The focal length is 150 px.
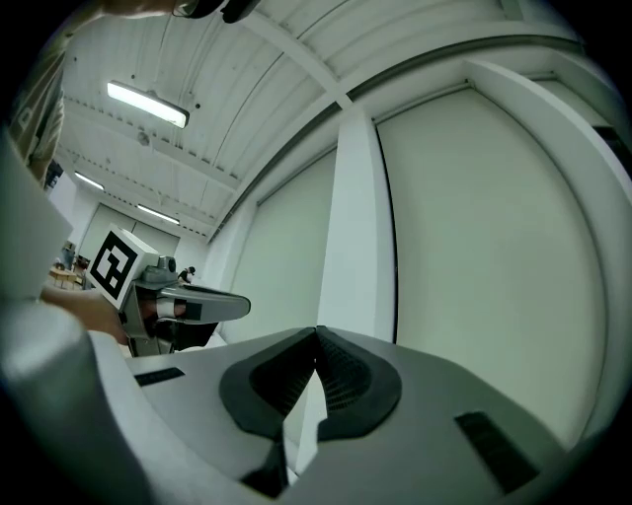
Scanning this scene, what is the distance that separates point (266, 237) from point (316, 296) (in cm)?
92.9

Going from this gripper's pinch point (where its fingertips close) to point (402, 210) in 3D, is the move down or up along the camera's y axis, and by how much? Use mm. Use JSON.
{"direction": "up", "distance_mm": 231}

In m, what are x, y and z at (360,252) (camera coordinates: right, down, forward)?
(0.140, -0.002, 0.463)

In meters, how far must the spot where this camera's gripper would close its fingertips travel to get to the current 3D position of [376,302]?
0.331

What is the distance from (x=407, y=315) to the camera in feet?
1.408

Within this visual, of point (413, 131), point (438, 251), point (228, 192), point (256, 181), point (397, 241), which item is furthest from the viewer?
point (228, 192)

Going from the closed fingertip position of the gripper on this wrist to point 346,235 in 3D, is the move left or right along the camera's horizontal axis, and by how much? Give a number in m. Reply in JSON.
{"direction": "right", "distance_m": 0.113}

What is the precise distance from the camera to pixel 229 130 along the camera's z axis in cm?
129.0

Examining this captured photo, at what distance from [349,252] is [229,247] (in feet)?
5.666

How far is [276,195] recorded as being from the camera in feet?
5.441

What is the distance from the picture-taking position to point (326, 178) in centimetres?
106.4

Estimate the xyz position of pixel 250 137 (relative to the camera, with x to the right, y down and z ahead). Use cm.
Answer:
(-76.7, -133.1, 138.6)

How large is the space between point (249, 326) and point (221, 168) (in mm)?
2188

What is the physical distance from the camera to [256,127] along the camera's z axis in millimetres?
1274

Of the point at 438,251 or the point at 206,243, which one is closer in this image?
the point at 438,251

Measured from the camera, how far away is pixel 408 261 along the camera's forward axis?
0.489 metres

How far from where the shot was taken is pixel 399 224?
560mm

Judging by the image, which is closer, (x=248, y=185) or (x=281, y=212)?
(x=281, y=212)

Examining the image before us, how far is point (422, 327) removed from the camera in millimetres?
382

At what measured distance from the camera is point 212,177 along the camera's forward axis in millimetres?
1794

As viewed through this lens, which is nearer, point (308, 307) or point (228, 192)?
point (308, 307)

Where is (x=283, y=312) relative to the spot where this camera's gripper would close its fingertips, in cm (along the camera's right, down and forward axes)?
(-19.1, 30.5, 74.3)

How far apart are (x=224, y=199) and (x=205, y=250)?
317.3 centimetres

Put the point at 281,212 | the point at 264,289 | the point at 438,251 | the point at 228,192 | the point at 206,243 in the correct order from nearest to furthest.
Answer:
the point at 438,251, the point at 264,289, the point at 281,212, the point at 228,192, the point at 206,243

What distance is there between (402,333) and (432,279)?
0.203 m

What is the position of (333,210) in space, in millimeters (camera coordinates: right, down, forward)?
(71, -181, 626)

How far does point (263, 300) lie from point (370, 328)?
2.945 feet
